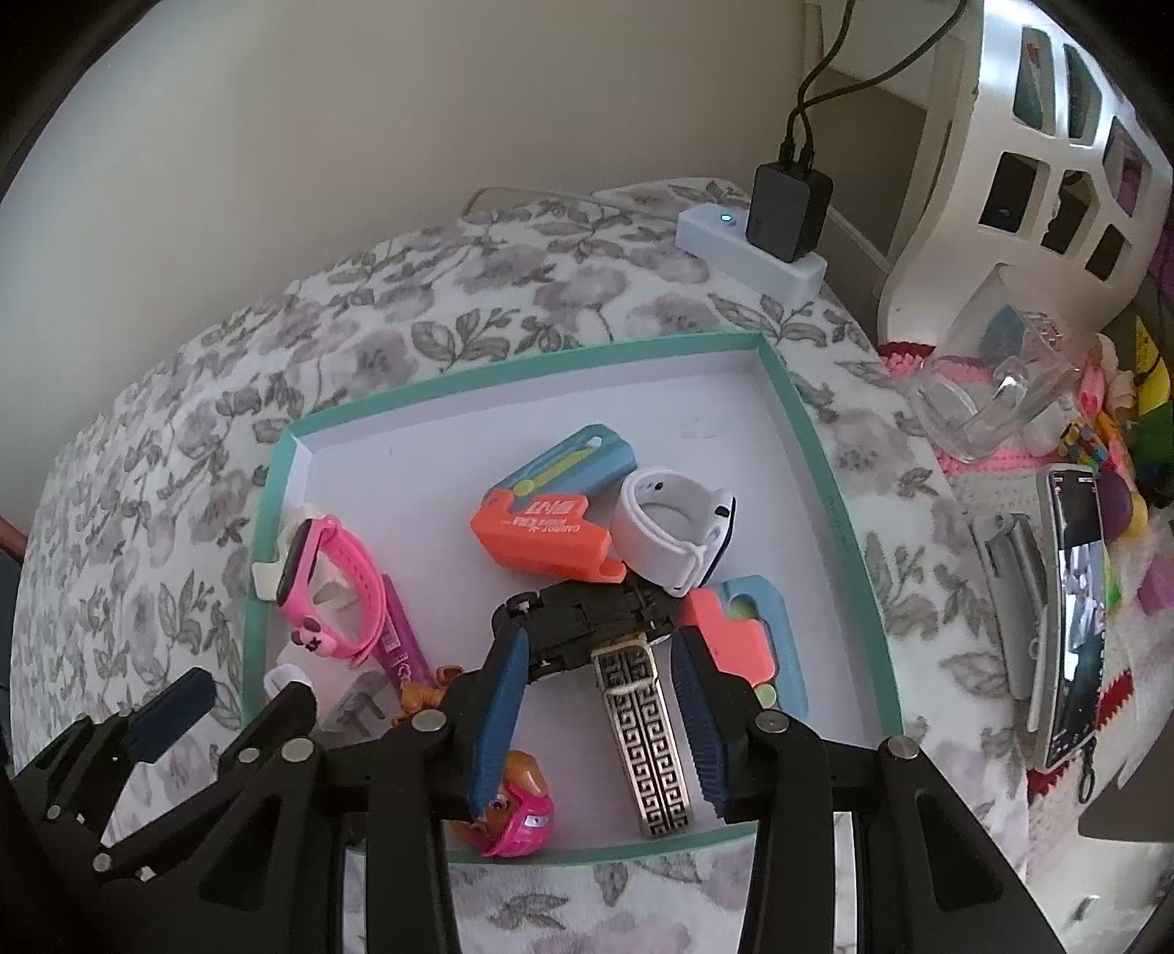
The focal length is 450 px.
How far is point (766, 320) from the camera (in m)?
0.272
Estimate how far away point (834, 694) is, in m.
0.170
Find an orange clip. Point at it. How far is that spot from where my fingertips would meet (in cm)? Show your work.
Where the fingertips would meet: at (598, 641), depth ≈ 12.9 cm
Orange clip: at (548, 538), depth ≈ 17.0 cm
Forward = object depth − fingertip depth = 17.0 − 12.9 = 4.1 cm
Right of the fingertips ≈ -1.9 cm
Down from the fingertips ≈ -2.9 cm
Straight-line distance = √(forward² + right² + down²) = √(4.1² + (-1.9)² + (-2.9)²) = 5.4 cm
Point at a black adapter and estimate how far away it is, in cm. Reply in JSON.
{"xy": [789, 200], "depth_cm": 21.5}
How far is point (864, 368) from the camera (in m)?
0.249
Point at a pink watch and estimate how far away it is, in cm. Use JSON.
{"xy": [320, 534], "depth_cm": 17.1}
